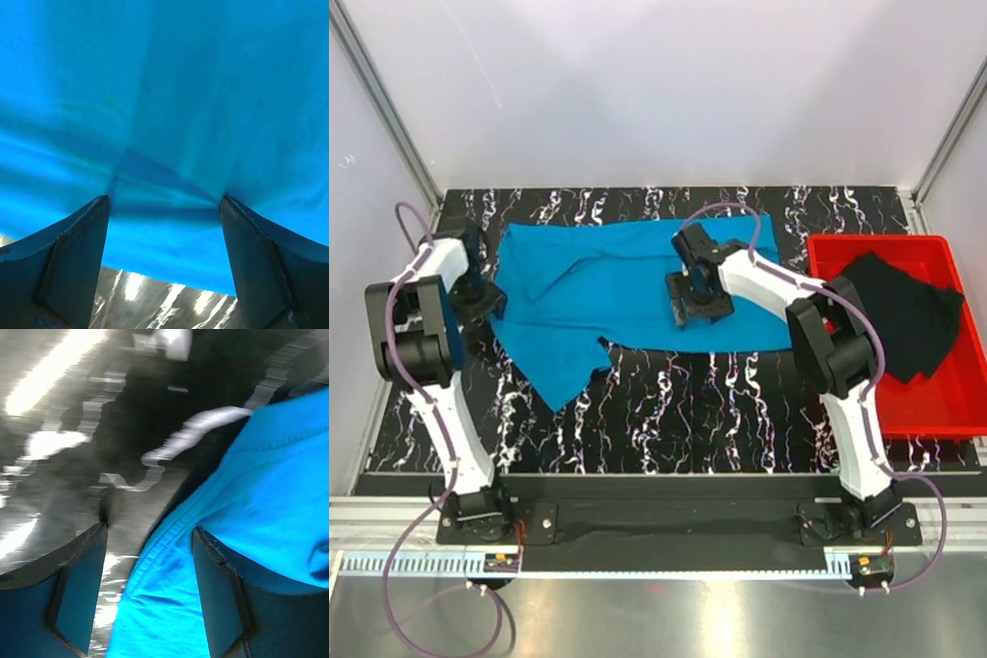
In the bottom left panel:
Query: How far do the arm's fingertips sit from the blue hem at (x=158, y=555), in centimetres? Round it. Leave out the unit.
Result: 2
